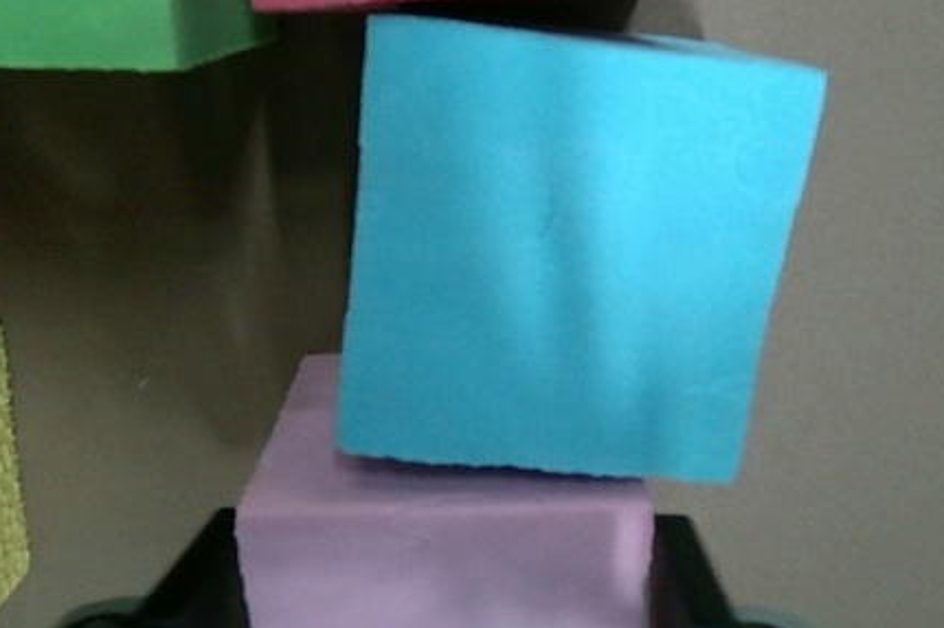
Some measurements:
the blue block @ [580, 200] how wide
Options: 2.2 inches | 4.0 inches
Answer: 2.2 inches
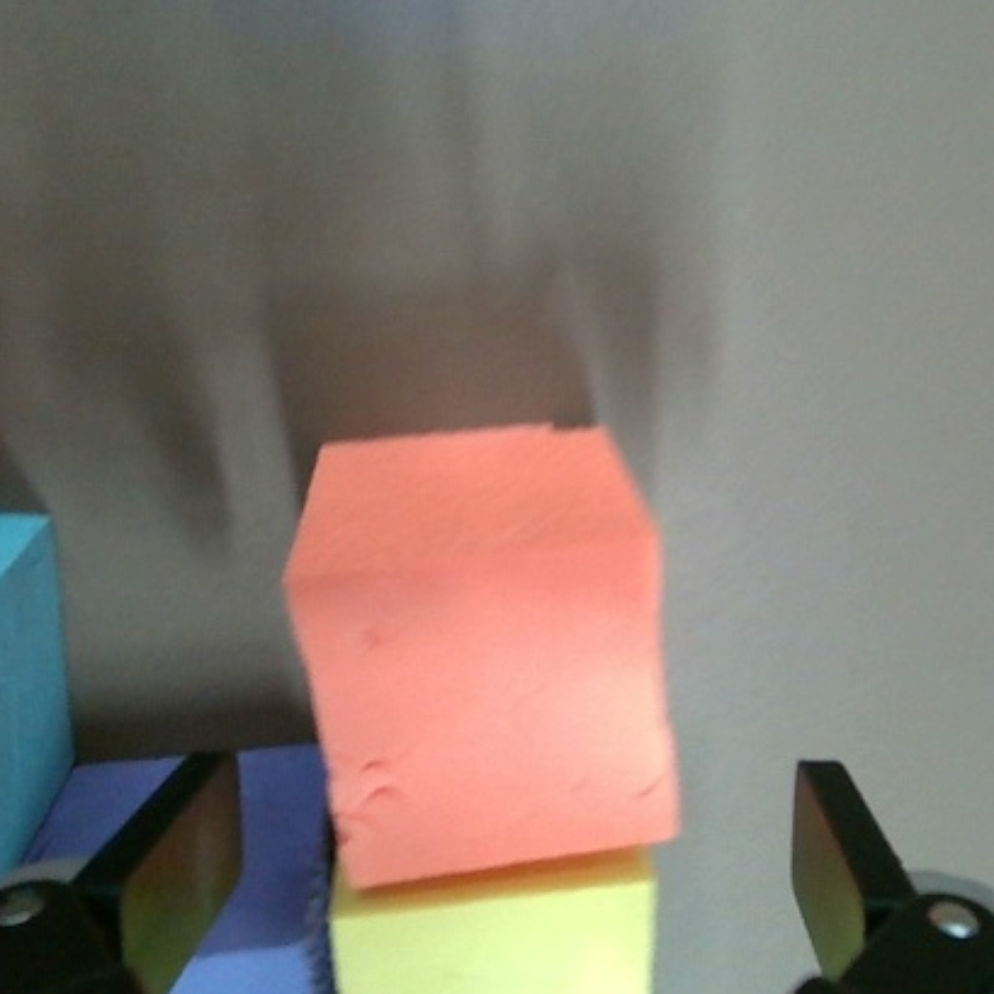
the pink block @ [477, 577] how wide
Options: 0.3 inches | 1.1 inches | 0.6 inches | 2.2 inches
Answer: 2.2 inches
